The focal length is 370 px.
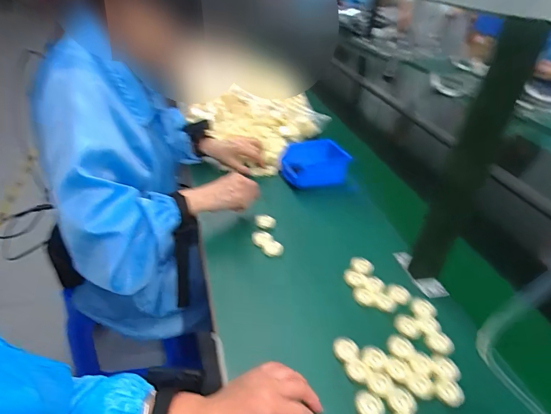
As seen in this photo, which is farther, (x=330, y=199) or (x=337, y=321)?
(x=330, y=199)

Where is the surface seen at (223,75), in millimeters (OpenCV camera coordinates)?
(-198, -494, 1394)

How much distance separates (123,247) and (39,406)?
0.31 metres

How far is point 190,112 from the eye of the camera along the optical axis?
103.7cm

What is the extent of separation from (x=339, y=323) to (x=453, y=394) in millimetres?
181

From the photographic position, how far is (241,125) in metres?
1.02

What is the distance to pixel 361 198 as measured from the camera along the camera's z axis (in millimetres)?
837

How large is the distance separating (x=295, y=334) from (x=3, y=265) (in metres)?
0.72

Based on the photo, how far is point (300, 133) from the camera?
1078mm

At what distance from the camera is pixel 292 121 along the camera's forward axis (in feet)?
3.51

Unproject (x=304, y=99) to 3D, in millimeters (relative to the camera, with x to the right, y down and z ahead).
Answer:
(88, -331, 1147)

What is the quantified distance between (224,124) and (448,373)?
81.3cm

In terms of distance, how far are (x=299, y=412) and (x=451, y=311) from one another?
0.32 m

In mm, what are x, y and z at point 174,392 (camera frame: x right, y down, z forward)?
(-119, 218, 421)

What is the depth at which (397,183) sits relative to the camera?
859mm

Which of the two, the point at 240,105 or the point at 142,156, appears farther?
the point at 240,105

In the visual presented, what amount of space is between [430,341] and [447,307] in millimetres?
88

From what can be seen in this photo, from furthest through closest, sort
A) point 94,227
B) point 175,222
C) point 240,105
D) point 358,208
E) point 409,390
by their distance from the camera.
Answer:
point 240,105
point 358,208
point 175,222
point 94,227
point 409,390

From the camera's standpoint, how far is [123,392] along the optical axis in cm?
40.0

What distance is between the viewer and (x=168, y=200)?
64.4cm

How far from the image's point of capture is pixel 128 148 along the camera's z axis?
642 millimetres

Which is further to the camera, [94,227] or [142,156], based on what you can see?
[142,156]

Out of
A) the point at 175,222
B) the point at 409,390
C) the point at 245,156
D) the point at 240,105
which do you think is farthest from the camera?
the point at 240,105
